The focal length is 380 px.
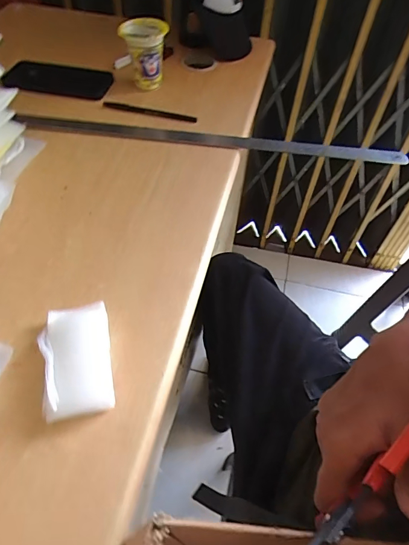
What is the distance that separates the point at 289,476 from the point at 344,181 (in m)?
0.949

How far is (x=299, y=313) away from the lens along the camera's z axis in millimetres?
648

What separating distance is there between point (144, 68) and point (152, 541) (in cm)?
59.0

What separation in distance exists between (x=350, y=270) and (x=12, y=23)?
3.924 ft

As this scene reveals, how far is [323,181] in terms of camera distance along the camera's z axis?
3.913ft

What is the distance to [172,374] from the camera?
34.3cm

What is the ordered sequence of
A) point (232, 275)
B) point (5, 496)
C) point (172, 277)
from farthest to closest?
point (232, 275), point (172, 277), point (5, 496)

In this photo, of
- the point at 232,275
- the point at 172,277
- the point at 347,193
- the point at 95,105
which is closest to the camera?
the point at 172,277

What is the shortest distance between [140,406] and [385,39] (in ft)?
3.329

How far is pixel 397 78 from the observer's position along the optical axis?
0.936 meters

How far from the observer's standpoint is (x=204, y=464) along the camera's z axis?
0.963 meters

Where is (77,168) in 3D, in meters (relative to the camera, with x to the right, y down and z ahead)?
(-0.164, -0.134, 0.495)

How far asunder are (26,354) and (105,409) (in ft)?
0.296

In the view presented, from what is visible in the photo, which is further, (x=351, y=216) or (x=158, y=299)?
(x=351, y=216)

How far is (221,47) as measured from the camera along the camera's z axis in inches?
29.79

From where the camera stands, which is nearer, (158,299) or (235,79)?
(158,299)

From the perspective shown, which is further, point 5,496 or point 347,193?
point 347,193

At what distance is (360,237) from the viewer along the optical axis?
1325 mm

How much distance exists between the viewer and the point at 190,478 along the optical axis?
936mm

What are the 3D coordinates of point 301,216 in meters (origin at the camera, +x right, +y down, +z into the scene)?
(0.334, -0.195, 1.324)

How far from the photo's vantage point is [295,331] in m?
0.607

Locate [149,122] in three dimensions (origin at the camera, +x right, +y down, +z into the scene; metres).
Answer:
(-0.081, -0.222, 0.567)

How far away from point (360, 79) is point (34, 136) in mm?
804
